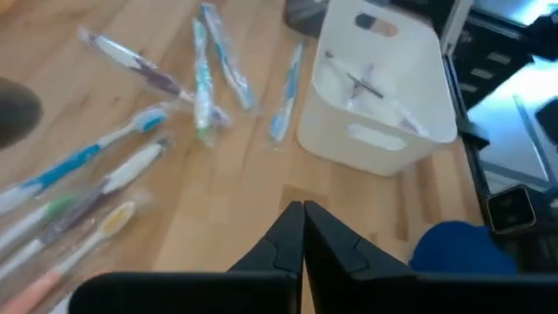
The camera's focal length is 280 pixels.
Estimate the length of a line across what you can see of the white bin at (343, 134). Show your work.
True span ≈ 16.9 cm
Edge pixels: (313, 73), (452, 107)
Apparent span = √((452 - 313)² + (107 - 73)²) = 143 px
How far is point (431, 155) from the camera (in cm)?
34.8
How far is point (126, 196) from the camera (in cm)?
23.4
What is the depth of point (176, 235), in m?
0.228
